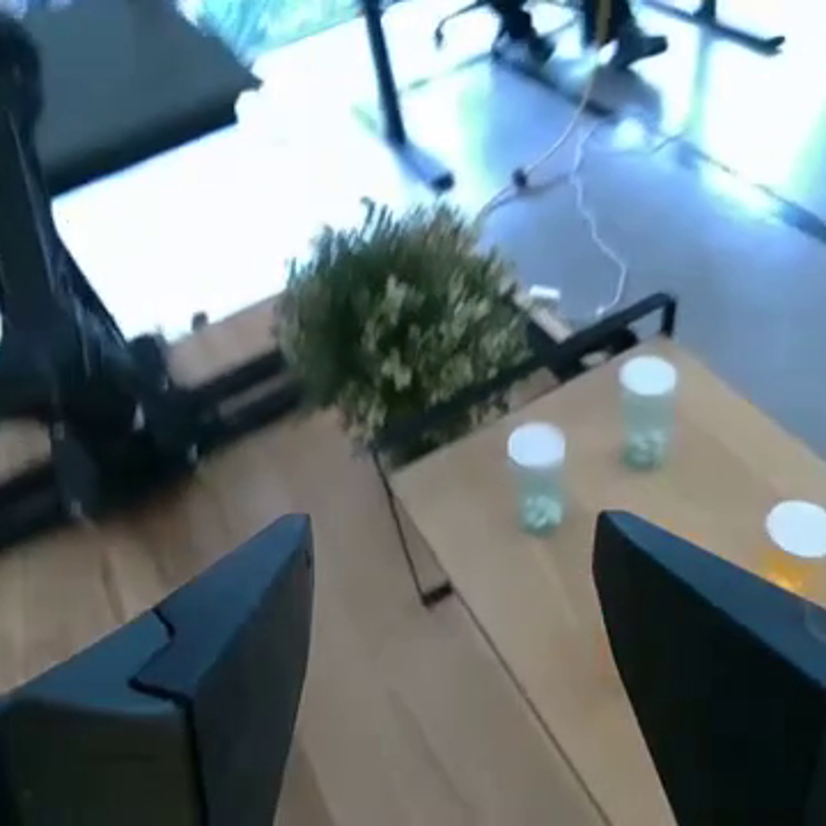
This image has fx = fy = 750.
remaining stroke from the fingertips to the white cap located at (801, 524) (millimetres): 164
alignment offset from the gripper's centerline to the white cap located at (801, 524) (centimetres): right: 15.0 and down: 8.9
